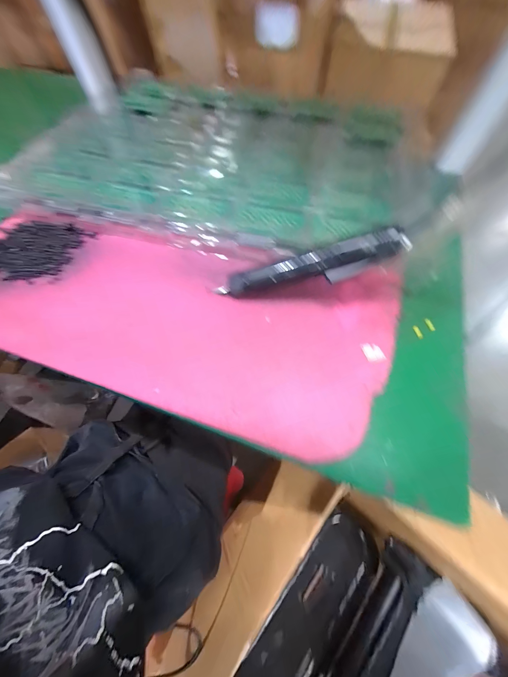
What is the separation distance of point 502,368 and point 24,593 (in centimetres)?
215.9

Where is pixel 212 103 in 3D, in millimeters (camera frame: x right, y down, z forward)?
(-86, -484, 501)

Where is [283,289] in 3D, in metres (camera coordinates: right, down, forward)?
(0.037, -0.062, 0.305)

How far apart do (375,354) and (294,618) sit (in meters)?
0.704

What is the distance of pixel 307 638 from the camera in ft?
1.799

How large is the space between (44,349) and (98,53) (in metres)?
0.659

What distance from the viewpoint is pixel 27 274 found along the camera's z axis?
1.140ft

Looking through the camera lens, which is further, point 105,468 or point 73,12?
point 73,12

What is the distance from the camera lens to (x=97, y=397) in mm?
1009

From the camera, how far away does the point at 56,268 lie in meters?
0.356

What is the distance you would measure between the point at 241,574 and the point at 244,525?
3.99 inches

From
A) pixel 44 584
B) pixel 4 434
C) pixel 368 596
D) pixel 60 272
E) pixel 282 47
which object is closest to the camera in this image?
pixel 44 584

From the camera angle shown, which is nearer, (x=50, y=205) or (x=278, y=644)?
(x=50, y=205)

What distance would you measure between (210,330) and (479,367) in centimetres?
201.6

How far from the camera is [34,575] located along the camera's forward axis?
0.227 m

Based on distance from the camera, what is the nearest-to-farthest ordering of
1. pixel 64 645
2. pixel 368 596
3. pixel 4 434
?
pixel 64 645 → pixel 368 596 → pixel 4 434

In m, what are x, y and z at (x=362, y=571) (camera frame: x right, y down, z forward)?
(0.250, 0.536, 0.561)

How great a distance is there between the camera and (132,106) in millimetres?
497

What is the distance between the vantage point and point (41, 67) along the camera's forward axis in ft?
3.596

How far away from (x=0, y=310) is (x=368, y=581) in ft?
2.869

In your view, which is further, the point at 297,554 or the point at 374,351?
the point at 297,554

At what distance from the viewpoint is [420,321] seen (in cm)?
30.9

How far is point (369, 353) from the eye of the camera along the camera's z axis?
282 mm
